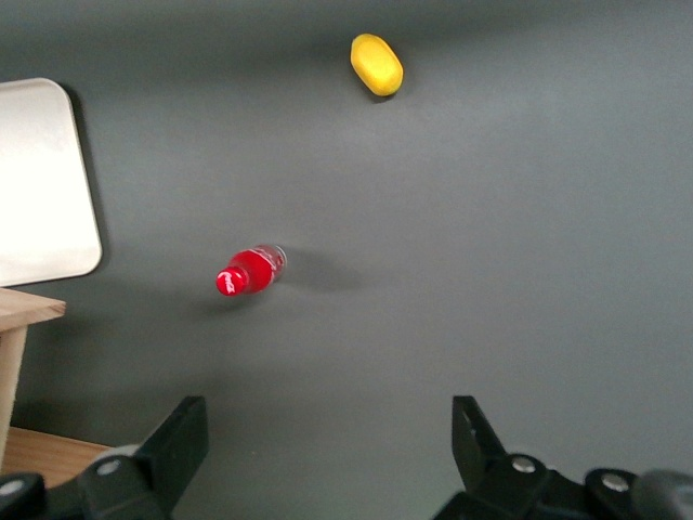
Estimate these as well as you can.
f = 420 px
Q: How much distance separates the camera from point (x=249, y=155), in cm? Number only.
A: 58
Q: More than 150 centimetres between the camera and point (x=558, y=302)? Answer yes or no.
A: No.
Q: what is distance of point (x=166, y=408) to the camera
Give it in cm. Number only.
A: 62
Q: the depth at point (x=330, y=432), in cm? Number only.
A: 62
